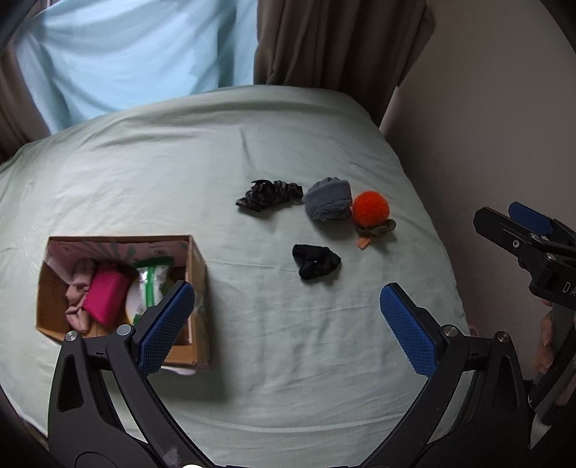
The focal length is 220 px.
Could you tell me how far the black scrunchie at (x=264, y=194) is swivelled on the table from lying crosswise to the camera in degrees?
23

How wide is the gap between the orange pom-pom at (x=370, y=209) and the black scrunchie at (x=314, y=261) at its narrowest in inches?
3

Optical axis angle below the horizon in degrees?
62

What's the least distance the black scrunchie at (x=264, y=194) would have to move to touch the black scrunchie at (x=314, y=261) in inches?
3

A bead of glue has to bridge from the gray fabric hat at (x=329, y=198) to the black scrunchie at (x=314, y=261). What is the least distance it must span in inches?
2

